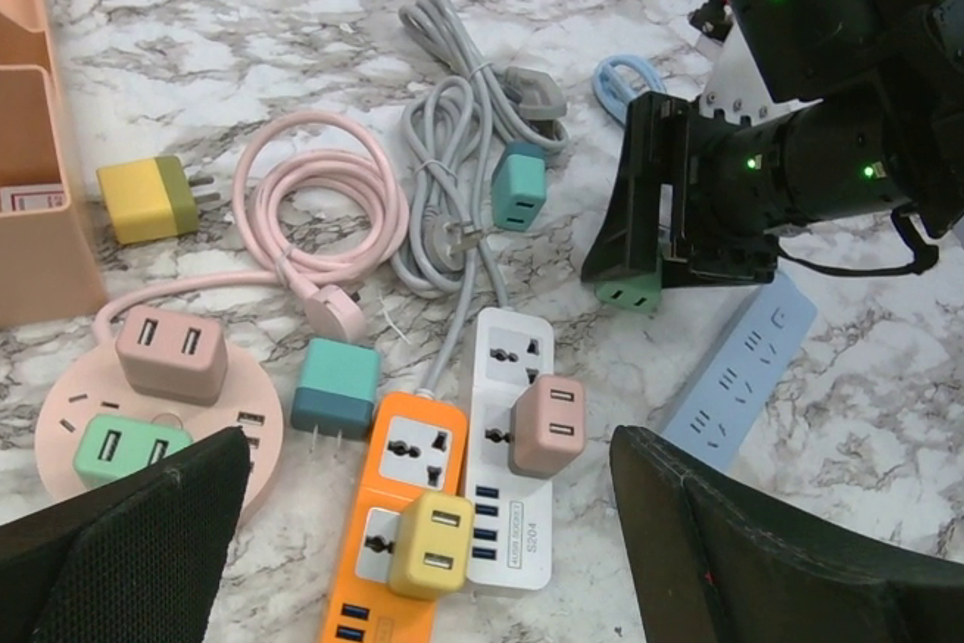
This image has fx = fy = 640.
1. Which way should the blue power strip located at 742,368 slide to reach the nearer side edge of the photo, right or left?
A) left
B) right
B) right
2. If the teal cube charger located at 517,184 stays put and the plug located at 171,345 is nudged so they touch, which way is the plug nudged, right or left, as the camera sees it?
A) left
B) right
B) right
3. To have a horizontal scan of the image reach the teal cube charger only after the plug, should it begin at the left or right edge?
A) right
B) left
B) left
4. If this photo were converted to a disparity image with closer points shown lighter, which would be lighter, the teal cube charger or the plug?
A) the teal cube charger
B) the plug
B) the plug
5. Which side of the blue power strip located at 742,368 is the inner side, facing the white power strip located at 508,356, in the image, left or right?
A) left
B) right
A) left
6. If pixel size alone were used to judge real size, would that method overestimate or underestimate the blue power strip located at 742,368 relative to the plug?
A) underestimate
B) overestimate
A) underestimate
